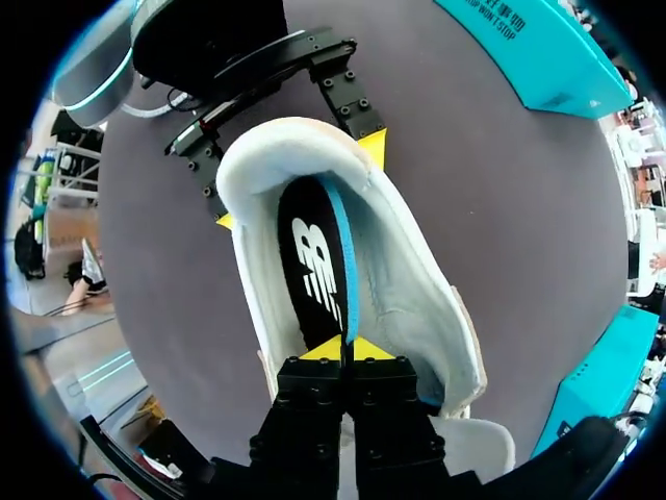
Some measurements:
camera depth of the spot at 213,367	7.3 inches.
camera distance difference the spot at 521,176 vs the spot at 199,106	3.0 inches.
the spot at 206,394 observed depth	7.4 inches.
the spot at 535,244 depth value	6.5 inches.
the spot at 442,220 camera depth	6.6 inches.
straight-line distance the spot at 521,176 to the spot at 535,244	2.8 inches.
